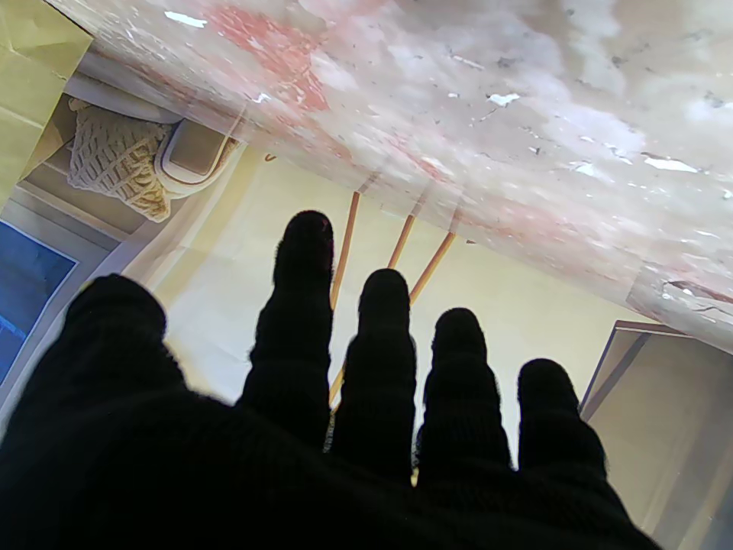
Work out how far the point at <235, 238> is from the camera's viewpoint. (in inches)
~27.4 inches.
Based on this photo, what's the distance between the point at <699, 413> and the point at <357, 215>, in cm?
~49.9 centimetres.
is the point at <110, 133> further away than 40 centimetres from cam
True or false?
True.
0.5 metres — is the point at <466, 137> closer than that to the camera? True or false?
True.
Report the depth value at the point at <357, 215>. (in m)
~0.654 metres.
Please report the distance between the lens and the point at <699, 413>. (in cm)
~48.5 centimetres.
